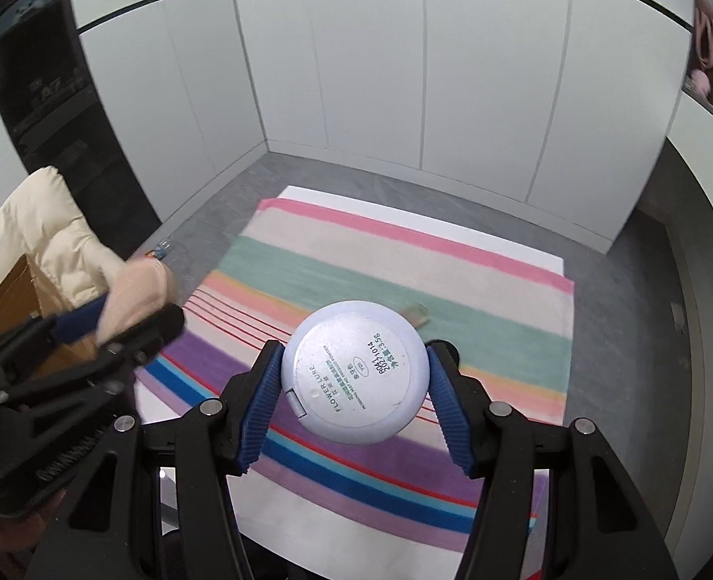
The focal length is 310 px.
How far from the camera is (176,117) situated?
98.0 cm

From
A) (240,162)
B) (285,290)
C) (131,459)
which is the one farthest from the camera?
(240,162)

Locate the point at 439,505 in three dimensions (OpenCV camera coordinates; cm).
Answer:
(8.9, 23.3, 26.2)

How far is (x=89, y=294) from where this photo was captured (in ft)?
1.65

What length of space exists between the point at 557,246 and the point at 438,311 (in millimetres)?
967

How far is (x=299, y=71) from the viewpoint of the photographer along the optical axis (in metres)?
1.07

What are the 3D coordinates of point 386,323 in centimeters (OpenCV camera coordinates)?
(1.1, 1.3, 11.5)

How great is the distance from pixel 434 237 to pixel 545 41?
0.80m

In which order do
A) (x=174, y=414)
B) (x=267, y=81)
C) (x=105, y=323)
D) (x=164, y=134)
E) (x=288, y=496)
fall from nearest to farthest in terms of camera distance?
1. (x=105, y=323)
2. (x=288, y=496)
3. (x=174, y=414)
4. (x=164, y=134)
5. (x=267, y=81)

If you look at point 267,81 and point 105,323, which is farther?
point 267,81

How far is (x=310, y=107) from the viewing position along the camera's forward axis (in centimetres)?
121.7

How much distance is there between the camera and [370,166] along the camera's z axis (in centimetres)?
133.7

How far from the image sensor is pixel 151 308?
0.13 metres

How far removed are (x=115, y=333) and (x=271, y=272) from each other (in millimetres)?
336

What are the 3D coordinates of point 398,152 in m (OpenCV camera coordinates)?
(0.182, -0.580, 1.204)

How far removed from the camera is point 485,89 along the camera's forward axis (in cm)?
80.7

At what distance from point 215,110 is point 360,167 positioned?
761 millimetres

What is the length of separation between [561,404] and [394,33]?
114.6cm

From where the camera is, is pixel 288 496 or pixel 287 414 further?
pixel 287 414

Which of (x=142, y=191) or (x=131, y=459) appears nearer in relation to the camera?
(x=131, y=459)

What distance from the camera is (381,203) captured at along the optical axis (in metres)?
1.23

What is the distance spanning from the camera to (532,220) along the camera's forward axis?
1.11m
